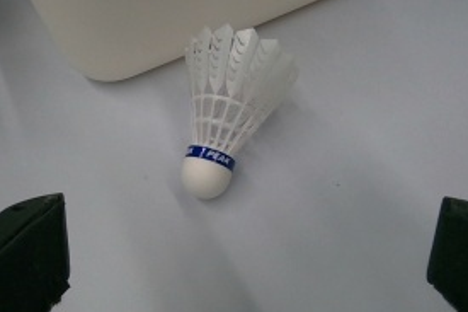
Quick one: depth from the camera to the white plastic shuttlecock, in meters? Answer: 0.177 m.
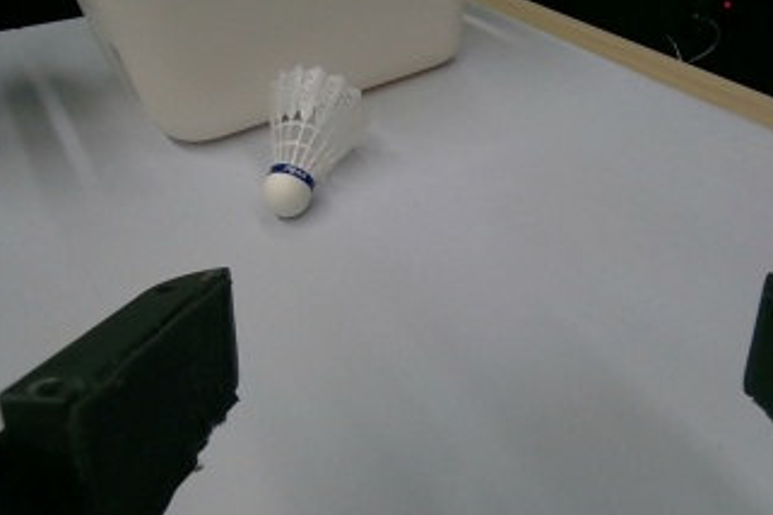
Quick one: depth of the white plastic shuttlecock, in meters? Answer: 0.290 m.
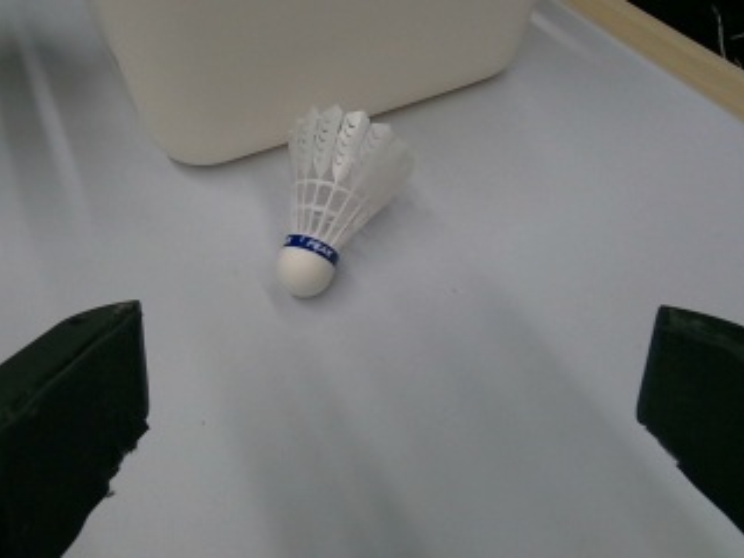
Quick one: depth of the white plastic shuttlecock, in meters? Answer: 0.222 m.
